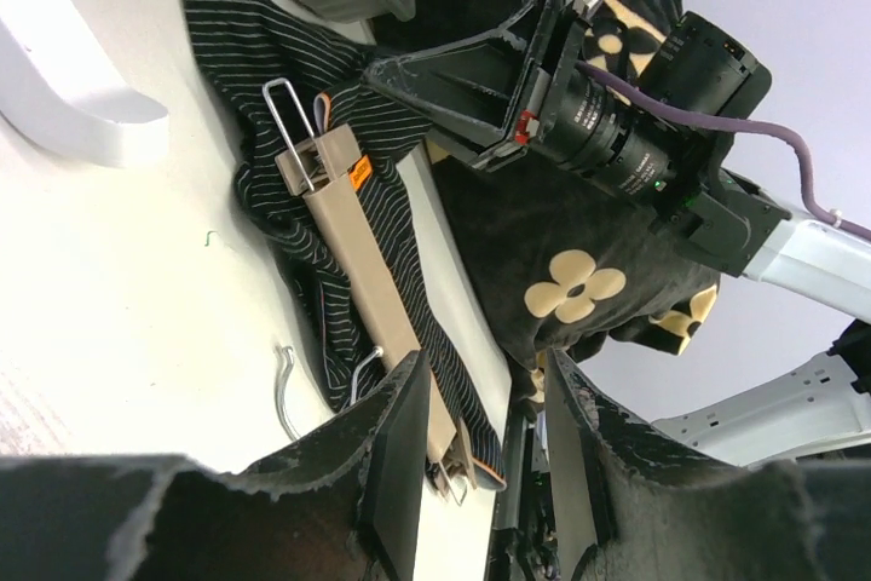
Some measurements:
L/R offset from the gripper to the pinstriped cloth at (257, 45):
11.5cm left
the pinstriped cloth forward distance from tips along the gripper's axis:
17.8cm
